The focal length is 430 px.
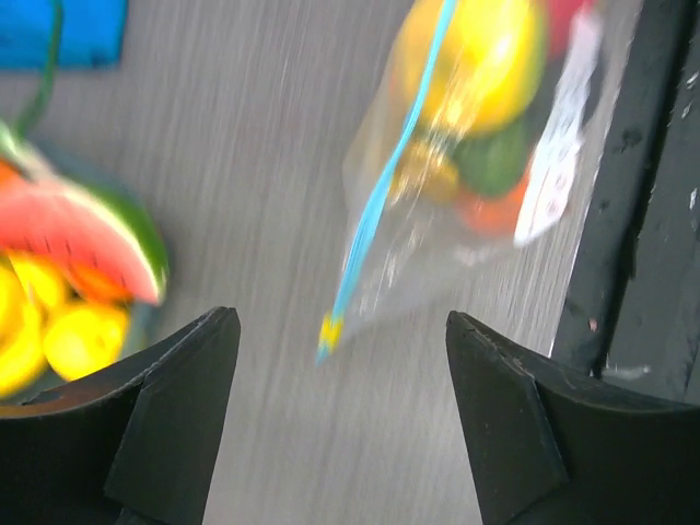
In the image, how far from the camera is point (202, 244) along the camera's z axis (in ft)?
1.318

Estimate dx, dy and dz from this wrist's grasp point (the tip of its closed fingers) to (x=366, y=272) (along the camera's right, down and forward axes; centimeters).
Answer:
(1.7, -1.1, 22.7)

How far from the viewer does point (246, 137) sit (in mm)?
395

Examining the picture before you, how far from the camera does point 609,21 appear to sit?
13.62 inches

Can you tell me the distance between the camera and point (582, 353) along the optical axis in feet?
1.177

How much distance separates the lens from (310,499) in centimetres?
38.5

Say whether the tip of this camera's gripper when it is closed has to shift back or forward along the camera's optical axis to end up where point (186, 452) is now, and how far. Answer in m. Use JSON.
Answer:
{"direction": "back", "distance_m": 0.049}

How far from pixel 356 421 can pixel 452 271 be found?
0.512ft

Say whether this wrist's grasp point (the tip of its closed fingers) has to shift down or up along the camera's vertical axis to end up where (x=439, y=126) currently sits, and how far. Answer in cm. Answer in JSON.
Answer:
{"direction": "up", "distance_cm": 8.7}

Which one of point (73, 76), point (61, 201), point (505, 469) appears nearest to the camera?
point (505, 469)

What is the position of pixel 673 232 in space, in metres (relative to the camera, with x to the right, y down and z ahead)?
(0.255, -0.026, 0.336)

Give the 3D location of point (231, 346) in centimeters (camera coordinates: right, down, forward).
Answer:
(-3.9, 2.6, 13.9)

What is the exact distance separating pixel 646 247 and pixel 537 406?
333 mm

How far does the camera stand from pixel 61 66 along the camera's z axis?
0.420m

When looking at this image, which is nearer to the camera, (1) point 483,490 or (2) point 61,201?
(1) point 483,490

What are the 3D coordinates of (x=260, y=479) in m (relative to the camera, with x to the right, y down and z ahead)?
(-0.083, 0.197, 0.392)

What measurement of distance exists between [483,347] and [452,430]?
289mm

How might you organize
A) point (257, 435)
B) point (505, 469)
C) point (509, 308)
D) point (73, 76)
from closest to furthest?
point (505, 469)
point (509, 308)
point (257, 435)
point (73, 76)

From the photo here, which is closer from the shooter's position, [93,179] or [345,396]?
[345,396]

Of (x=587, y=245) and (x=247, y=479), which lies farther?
(x=247, y=479)

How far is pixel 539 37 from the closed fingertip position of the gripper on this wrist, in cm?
15.8

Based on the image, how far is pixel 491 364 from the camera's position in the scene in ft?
0.334

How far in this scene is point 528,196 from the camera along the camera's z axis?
0.247 m

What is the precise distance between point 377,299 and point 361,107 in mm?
169

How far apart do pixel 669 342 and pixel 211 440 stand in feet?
1.188

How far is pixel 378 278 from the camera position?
0.375m

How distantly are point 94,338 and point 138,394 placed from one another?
0.327 metres
